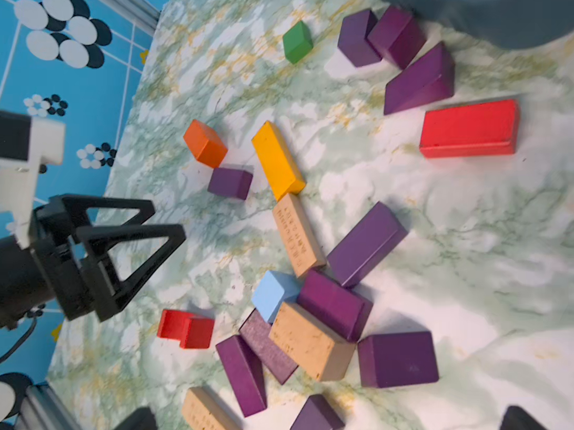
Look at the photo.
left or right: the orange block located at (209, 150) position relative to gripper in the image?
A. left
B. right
A.
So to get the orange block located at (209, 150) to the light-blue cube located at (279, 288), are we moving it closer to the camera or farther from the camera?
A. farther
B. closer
B.
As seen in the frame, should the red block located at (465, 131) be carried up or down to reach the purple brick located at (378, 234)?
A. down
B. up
A.
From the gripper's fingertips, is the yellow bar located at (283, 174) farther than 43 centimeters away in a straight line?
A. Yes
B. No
B.
